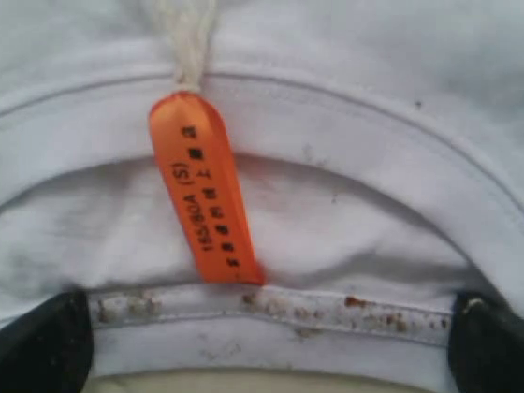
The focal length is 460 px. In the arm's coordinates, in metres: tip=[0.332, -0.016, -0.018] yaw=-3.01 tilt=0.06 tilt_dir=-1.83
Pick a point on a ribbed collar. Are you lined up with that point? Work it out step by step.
Ribbed collar: pixel (271, 322)
Where the gripper would land: (275, 326)
Error right in the image ≈ -0.002 m
Error up in the image ≈ 0.003 m
Image right, in the arm's axes = (cos(yaw), sin(yaw)) = (cos(-3.01), sin(-3.01)) = (-0.991, -0.131)
Image up, in the arm's axes = (-sin(yaw), cos(yaw)) = (0.131, -0.991)
Move = error right · image right + error up · image up = -0.002 · (-0.991, -0.131) + 0.003 · (0.131, -0.991) = (0.002, -0.003) m
Goal = tip + move = (0.332, -0.016) + (0.002, -0.003) = (0.334, -0.019) m
Length of the move = √(0.002² + (-0.003)²) = 0.004 m
Lined up (within 0.02 m)? 0.004 < 0.02, so yes
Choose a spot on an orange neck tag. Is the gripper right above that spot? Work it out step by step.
Orange neck tag: pixel (206, 196)
Where the gripper would land: (275, 326)
Error right in the image ≈ -0.015 m
Error up in the image ≈ 0.040 m
Image right, in the arm's axes = (cos(yaw), sin(yaw)) = (cos(-3.01), sin(-3.01)) = (-0.991, -0.131)
Image up, in the arm's axes = (-sin(yaw), cos(yaw)) = (0.131, -0.991)
Move = error right · image right + error up · image up = -0.015 · (-0.991, -0.131) + 0.040 · (0.131, -0.991) = (0.020, -0.038) m
Goal = tip + move = (0.332, -0.016) + (0.020, -0.038) = (0.352, -0.054) m
Length of the move = √(0.020² + (-0.038)²) = 0.043 m
Lined up (within 0.02 m)? 0.043 ≥ 0.02, so no
